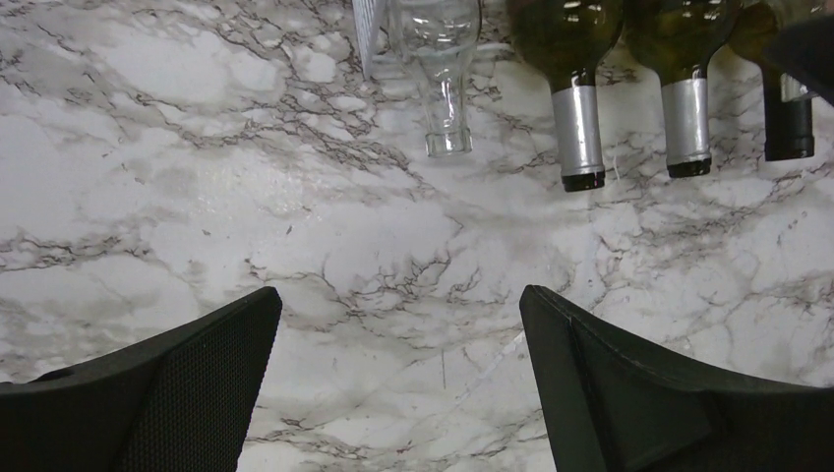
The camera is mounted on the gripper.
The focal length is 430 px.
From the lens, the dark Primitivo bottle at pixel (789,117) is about 31.8 cm away.
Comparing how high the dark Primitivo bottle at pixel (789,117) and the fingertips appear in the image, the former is higher.
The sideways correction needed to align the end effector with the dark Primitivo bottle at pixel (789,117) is 28.7 cm right.
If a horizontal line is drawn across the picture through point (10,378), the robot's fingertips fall above it.
